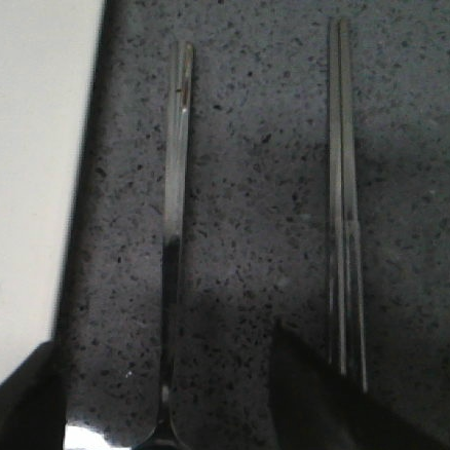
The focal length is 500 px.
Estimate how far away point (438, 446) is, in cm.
7.0
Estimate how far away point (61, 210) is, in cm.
17.7
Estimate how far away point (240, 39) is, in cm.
19.1
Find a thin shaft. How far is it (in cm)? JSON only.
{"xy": [184, 51], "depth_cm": 19.1}
